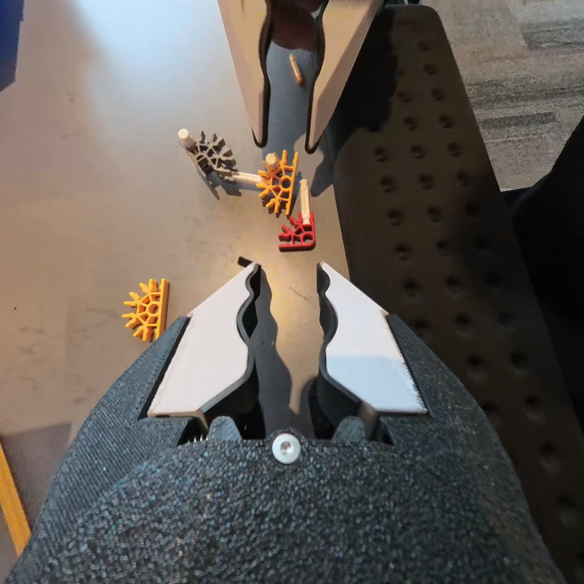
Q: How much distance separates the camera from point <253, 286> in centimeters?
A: Estimated at 12.0 centimeters.
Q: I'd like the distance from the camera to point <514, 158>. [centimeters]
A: That's 99.0 centimeters.
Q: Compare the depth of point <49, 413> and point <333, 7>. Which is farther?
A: Looks like point <49, 413>.
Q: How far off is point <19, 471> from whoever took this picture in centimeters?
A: 13.7 centimeters, roughly.
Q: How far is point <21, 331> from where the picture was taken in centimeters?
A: I'd estimate 15.3 centimeters.
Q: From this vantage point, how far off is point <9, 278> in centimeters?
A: Point <9, 278> sits about 16.1 centimeters away.
